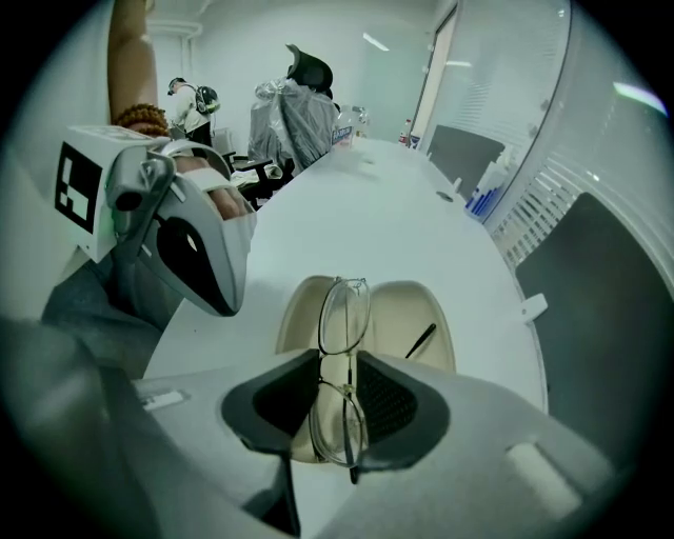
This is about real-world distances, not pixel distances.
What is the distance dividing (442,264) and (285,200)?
1.088ft

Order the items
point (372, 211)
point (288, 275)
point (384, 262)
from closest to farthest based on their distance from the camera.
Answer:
1. point (288, 275)
2. point (384, 262)
3. point (372, 211)

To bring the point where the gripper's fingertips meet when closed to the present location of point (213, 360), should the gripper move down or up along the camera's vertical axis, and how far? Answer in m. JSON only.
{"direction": "down", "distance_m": 0.044}

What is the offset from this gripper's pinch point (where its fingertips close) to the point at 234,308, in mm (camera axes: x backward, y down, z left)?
(-21, -16, 86)

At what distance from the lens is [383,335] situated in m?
0.150

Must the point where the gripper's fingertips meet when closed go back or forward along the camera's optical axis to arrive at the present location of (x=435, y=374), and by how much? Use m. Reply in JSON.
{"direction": "back", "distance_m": 0.043}

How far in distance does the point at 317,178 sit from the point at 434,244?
34.0 cm

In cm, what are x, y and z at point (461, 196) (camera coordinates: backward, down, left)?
(-49.4, -28.2, -48.9)

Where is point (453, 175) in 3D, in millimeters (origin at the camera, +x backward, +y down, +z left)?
(-557, -419, -524)

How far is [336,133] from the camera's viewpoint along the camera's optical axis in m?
0.378

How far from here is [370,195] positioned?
0.367 m

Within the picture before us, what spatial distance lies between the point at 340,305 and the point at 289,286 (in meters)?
0.075

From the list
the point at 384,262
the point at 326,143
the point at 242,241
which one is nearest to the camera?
the point at 242,241

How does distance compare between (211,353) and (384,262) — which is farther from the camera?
(384,262)

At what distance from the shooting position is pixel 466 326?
17.8 centimetres

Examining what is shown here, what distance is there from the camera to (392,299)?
16.0 cm

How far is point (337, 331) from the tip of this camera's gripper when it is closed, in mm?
35

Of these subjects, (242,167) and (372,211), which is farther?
(242,167)

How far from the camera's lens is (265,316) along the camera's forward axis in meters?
0.166

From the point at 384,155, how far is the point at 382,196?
0.524 meters

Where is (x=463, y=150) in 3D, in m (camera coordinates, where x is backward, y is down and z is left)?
(-0.471, -0.505, -0.542)

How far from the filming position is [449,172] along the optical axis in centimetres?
59.3

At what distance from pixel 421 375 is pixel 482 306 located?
0.237m

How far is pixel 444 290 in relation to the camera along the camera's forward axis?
8.40 inches

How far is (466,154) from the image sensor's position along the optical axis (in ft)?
1.508

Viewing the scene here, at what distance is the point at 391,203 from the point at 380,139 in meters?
1.141

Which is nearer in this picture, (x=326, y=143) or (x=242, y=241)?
(x=242, y=241)
